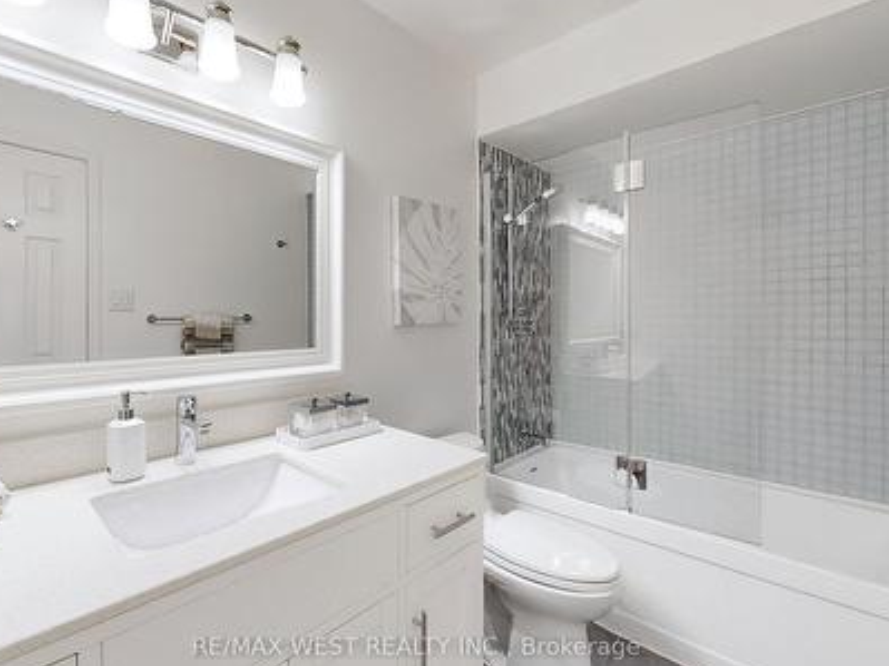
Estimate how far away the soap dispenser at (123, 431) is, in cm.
99.2
